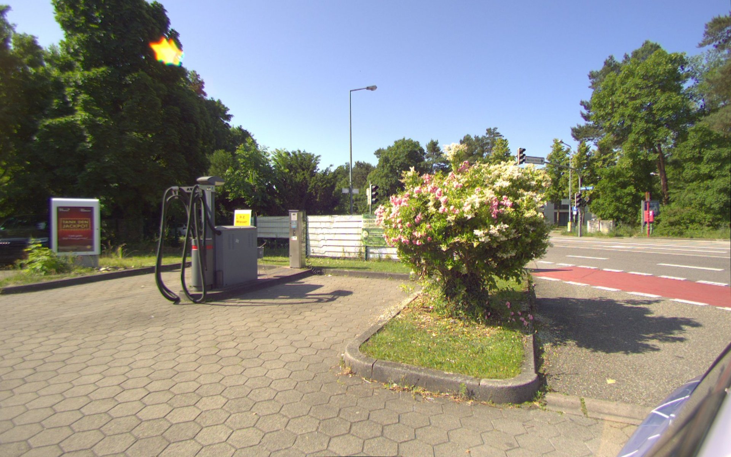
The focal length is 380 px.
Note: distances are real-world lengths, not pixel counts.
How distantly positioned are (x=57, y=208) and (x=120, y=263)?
1984 millimetres

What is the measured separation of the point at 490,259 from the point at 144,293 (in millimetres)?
6243

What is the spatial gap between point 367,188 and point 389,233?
18.2 m

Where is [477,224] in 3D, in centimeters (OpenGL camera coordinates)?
(142, 0, -460)

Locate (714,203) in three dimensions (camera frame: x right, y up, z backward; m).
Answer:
(25.32, 1.38, -27.05)

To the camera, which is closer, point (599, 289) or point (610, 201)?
point (599, 289)

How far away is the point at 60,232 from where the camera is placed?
9.52 m

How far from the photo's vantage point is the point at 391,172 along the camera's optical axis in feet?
222

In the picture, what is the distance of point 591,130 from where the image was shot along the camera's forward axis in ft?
128

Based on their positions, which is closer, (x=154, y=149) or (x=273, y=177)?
(x=154, y=149)

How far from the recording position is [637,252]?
13.3 meters

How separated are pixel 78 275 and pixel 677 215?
36057 mm

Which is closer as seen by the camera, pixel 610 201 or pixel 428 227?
pixel 428 227

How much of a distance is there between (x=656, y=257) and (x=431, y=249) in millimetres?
10619

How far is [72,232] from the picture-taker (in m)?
9.63

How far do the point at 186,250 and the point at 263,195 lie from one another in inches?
463

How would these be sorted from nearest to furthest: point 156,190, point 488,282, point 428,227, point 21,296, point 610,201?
point 428,227 < point 488,282 < point 21,296 < point 156,190 < point 610,201

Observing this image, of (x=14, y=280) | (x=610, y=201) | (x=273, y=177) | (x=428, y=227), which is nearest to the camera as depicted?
(x=428, y=227)

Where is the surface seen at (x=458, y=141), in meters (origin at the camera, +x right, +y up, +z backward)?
(1.35, 1.09, -5.21)

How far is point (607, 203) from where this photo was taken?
1342 inches

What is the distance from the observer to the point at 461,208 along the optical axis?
4387mm

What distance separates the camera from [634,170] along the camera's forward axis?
32756mm

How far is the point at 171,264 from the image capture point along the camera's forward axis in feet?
34.0
